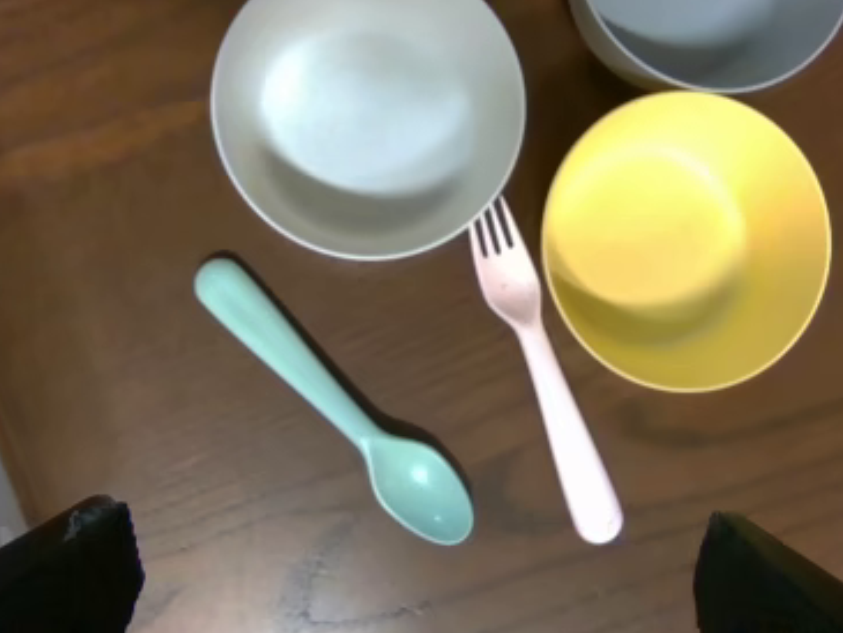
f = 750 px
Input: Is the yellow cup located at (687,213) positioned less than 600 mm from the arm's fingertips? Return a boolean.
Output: True
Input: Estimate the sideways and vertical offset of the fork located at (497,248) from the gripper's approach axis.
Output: Right 39 mm, down 49 mm
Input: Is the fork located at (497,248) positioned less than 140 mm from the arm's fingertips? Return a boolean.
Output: False
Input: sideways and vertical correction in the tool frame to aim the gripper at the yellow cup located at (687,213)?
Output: Right 125 mm, down 37 mm
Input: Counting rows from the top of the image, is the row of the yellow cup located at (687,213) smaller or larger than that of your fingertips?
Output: Smaller
